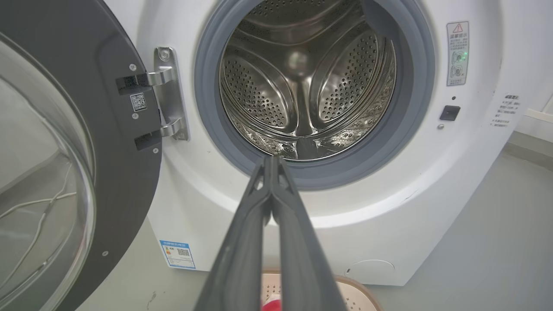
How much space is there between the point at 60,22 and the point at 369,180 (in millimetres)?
455

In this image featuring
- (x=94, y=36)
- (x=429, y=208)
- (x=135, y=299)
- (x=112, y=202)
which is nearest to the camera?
(x=94, y=36)

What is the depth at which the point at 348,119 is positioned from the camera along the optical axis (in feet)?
2.392

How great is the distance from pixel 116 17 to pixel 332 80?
0.585 meters

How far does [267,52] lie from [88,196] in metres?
0.581

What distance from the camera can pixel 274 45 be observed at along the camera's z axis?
622mm

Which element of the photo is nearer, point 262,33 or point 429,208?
point 429,208

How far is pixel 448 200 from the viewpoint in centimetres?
37.3

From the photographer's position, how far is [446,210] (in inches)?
15.21

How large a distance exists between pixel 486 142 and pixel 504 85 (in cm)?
8.8

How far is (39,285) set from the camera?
20.5 centimetres

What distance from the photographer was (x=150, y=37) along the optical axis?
27.9 centimetres

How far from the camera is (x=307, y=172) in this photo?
0.420m

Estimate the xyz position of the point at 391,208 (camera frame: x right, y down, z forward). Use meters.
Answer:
(0.215, 0.107, 0.391)

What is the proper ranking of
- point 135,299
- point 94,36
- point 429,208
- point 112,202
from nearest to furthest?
1. point 94,36
2. point 112,202
3. point 429,208
4. point 135,299

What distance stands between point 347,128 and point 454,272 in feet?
1.710

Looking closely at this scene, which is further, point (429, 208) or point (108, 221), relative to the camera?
point (429, 208)

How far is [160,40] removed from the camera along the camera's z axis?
0.286 metres

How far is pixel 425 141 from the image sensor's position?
33.9cm

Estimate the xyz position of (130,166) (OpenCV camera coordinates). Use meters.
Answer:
(-0.190, 0.020, 0.279)

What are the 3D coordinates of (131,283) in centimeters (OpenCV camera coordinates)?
(-36.9, 34.1, 53.6)

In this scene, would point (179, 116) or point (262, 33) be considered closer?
point (179, 116)

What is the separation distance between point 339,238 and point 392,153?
208 mm
